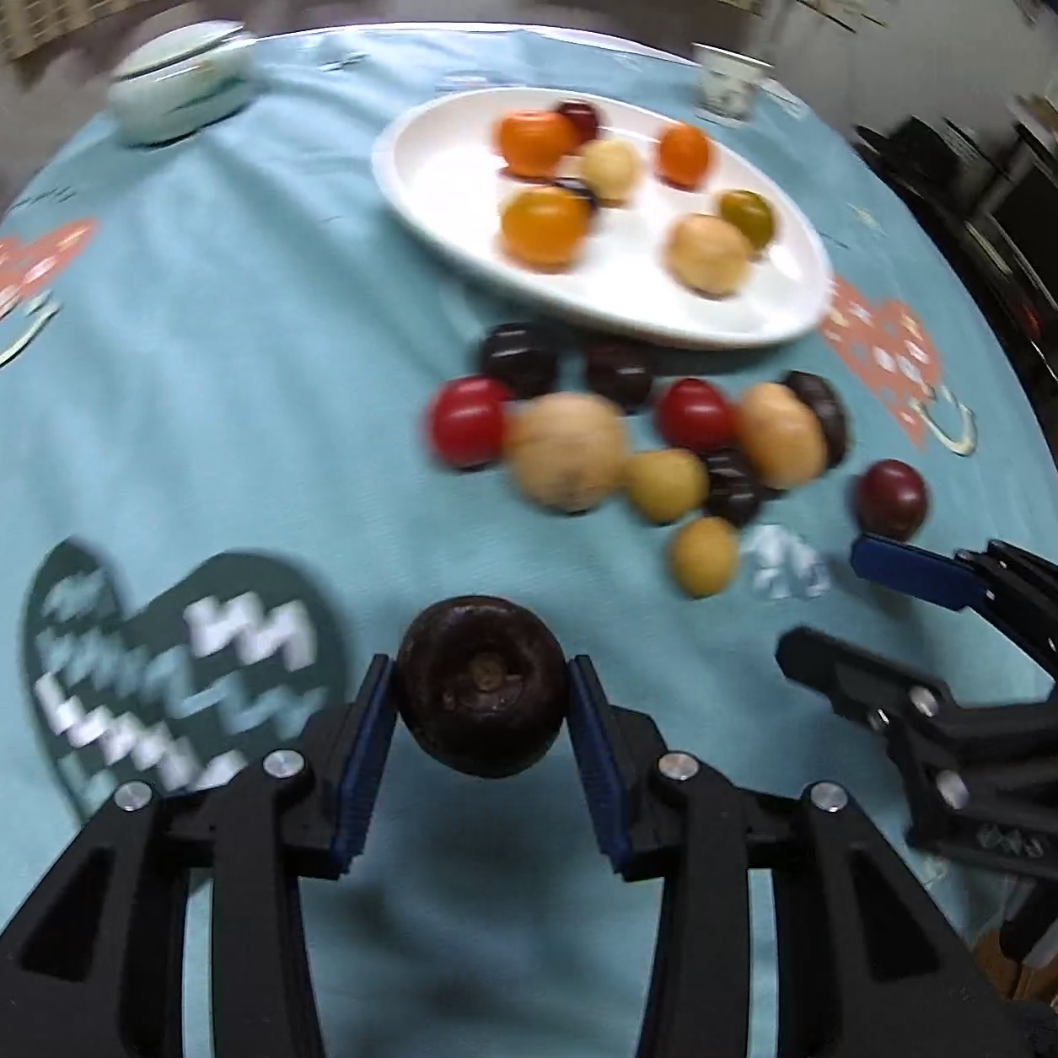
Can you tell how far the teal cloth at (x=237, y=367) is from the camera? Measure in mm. 191 mm
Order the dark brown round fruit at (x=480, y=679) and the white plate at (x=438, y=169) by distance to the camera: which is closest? The dark brown round fruit
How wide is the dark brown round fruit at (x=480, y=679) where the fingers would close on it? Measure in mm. 37 mm
